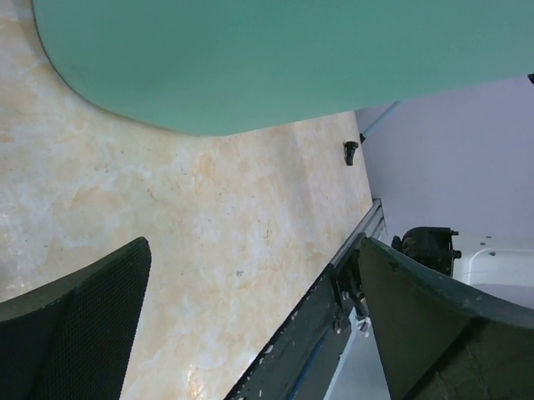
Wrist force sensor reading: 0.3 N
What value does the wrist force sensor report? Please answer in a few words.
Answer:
0.3 N
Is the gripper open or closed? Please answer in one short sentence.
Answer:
The gripper is open.
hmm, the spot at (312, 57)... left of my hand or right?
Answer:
right
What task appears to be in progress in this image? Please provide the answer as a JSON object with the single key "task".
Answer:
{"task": "moving an open gripper over a table near a large green object"}
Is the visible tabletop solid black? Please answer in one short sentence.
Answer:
No, the tabletop is not solid black.
